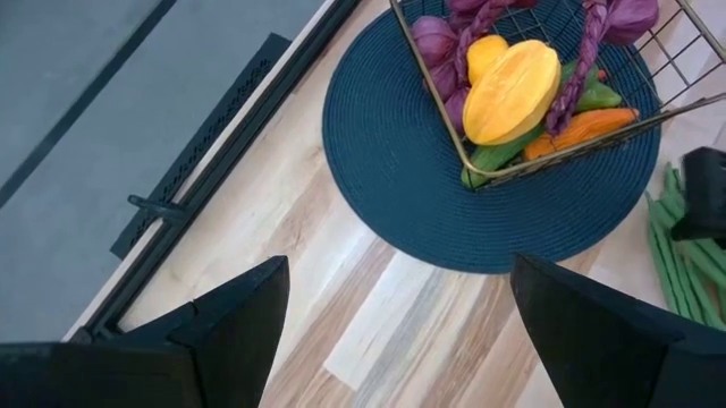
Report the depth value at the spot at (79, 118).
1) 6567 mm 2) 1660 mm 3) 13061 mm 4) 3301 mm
2
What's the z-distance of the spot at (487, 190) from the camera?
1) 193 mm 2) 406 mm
2
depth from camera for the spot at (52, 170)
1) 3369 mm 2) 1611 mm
2
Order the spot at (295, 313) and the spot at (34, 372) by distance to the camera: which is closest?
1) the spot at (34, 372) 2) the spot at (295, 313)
1
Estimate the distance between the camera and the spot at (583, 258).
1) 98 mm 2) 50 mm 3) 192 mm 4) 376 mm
4
